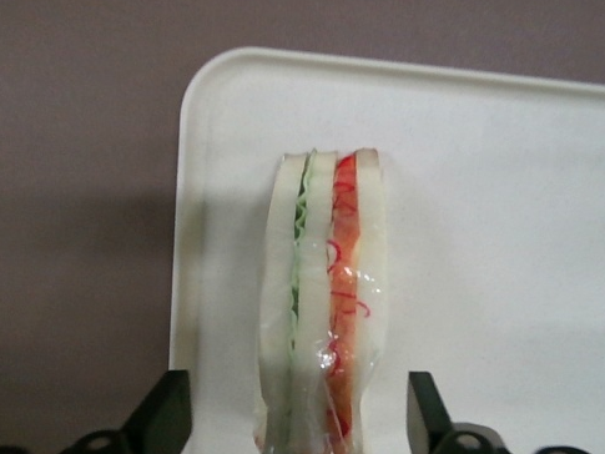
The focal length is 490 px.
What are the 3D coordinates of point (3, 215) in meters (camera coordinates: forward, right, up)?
(0.255, -0.151, 0.006)

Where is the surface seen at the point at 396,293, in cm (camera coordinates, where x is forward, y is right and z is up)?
(24.7, 4.8, -3.4)

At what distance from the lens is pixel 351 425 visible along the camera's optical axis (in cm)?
15.6

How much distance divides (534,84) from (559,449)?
182 mm

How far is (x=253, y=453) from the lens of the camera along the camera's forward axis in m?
0.264

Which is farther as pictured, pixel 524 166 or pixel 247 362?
pixel 247 362

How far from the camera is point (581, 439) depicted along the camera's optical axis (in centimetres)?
25.3

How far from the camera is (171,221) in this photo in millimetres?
250

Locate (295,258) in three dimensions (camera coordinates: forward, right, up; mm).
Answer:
(181, -3, -12)

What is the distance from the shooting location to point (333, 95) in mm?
235

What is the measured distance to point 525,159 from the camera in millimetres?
234

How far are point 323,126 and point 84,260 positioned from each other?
14.0cm

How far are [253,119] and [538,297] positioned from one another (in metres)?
0.172

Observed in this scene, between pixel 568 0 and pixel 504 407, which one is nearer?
pixel 568 0

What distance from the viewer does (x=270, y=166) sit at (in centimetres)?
24.2

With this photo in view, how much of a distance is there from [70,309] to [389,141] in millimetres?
186

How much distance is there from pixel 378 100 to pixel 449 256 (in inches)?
3.39

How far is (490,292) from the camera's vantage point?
0.801ft

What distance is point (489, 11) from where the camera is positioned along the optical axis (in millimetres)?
225

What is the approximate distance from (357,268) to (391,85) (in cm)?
10.2
